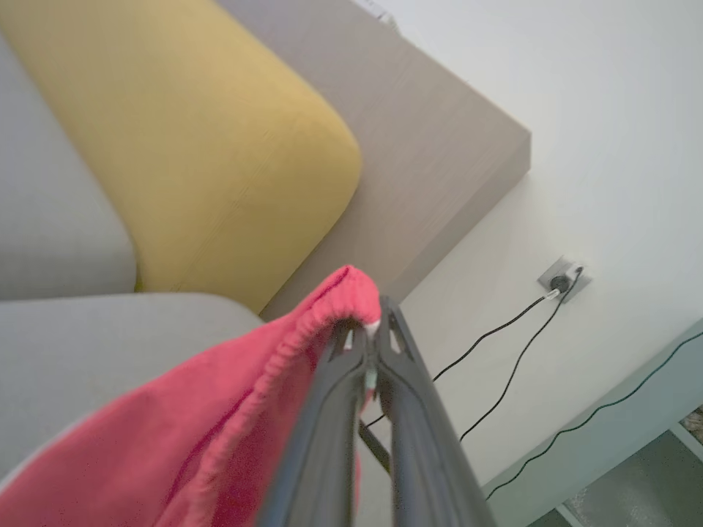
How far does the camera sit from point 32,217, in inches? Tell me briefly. In this image, the depth of point 32,217 is roughly 19.4 inches.
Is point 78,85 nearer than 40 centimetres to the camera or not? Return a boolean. false
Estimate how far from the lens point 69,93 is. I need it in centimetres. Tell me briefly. The camera sees point 69,93 at a depth of 60.5 centimetres.
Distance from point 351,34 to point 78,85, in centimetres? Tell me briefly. The direct distance between point 78,85 and point 351,34 works out to 51.9 centimetres.
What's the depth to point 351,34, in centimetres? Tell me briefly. Looking through the camera, point 351,34 is about 77.5 centimetres away.
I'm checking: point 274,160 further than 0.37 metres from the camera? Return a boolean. true
